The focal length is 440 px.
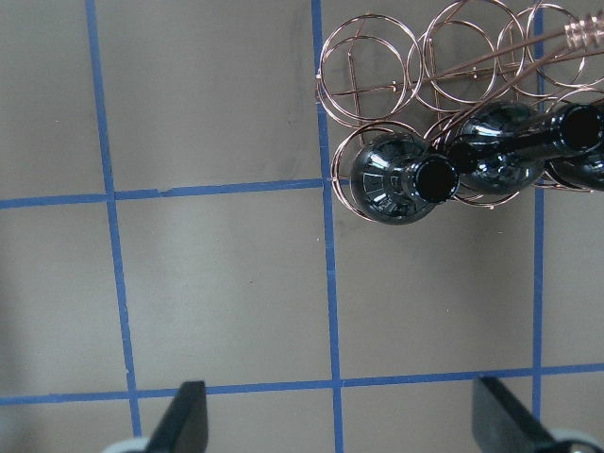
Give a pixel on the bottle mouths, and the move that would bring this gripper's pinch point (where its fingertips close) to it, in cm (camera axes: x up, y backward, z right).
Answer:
[434, 177], offset (8.5, -7.6, 5.8)

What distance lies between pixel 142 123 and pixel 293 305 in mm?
267

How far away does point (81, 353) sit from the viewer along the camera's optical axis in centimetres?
51.8

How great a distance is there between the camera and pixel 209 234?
0.498 meters

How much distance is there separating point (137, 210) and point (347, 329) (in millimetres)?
278

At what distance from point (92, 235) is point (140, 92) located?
0.172 meters

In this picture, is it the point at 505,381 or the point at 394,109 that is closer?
the point at 394,109

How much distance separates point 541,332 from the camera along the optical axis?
51.0 centimetres

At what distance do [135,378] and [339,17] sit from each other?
476 mm

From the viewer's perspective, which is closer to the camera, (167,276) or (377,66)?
(377,66)

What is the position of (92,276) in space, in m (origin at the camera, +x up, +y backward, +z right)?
(-0.061, -0.506, -0.249)

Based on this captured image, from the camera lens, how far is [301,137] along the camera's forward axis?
48.4cm

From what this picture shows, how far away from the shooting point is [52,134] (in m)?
0.485

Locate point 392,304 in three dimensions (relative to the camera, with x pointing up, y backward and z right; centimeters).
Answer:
(-9.4, -50.7, 9.8)

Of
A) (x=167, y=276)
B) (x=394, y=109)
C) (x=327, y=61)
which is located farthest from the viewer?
(x=167, y=276)

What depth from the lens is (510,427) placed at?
118 millimetres

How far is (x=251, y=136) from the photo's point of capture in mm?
484

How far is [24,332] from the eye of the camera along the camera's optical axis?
1.691 ft
